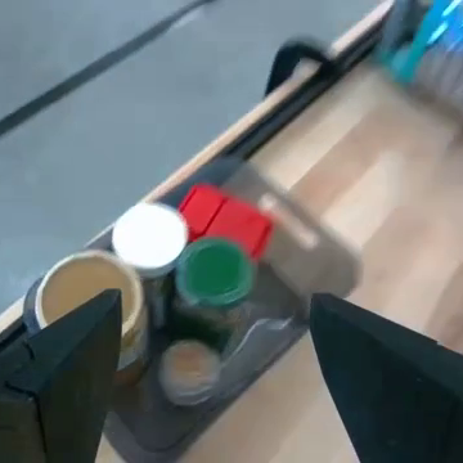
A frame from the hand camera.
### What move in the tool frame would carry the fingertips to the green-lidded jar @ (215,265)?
Right by 10 mm, down by 45 mm and forward by 128 mm.

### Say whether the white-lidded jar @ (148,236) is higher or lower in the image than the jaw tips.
Higher.

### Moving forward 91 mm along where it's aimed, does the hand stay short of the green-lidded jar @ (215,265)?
Yes.

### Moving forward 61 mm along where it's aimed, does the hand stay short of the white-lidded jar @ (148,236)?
Yes.

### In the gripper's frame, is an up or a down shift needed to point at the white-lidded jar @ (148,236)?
Down.

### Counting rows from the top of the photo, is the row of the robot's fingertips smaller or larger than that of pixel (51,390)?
Smaller.

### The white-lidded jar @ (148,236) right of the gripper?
No.

